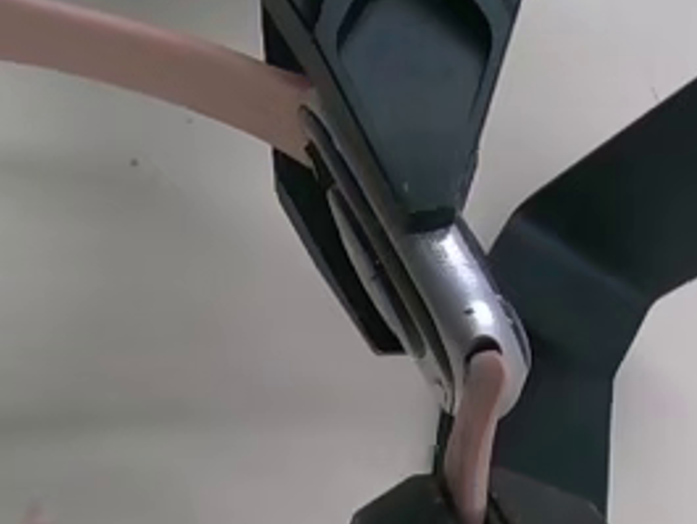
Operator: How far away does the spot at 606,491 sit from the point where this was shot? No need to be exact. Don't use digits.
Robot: Ten inches.
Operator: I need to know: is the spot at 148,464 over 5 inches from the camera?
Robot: Yes.
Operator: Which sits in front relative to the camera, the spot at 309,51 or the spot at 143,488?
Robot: The spot at 309,51.
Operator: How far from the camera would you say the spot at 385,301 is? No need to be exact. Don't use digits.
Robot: Four inches.
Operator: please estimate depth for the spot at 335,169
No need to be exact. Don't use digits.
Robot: Four inches.
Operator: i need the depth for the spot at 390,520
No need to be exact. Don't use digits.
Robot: Three inches.
